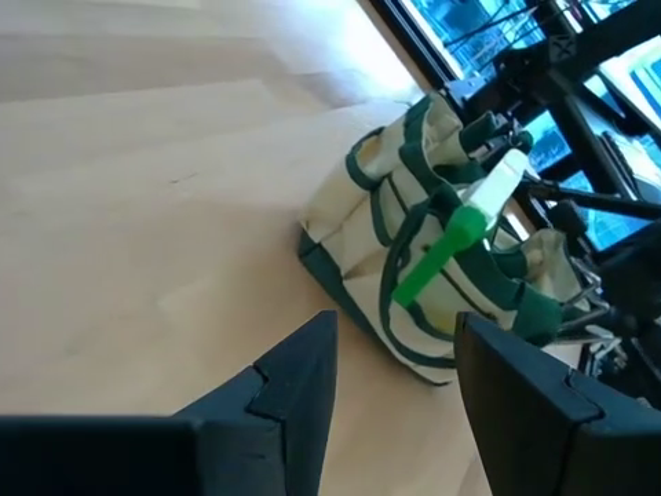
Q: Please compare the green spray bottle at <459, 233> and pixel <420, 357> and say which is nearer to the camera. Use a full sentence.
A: Out of the green spray bottle at <459, 233> and pixel <420, 357>, closest to the camera is the green spray bottle at <459, 233>.
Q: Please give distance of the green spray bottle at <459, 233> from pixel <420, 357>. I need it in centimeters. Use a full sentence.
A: The Euclidean distance from the green spray bottle at <459, 233> to pixel <420, 357> measures 10.5 centimeters.
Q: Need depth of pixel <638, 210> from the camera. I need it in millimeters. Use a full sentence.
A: The distance between the lens and pixel <638, 210> is 590 millimeters.
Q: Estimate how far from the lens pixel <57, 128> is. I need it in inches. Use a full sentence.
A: Pixel <57, 128> has a depth from the camera of 10.8 inches.
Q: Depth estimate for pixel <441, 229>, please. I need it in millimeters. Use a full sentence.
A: The estimated depth of pixel <441, 229> from the camera is 244 millimeters.
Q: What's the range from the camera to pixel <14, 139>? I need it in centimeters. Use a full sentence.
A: Looking through the camera, pixel <14, 139> is about 25.4 centimeters away.
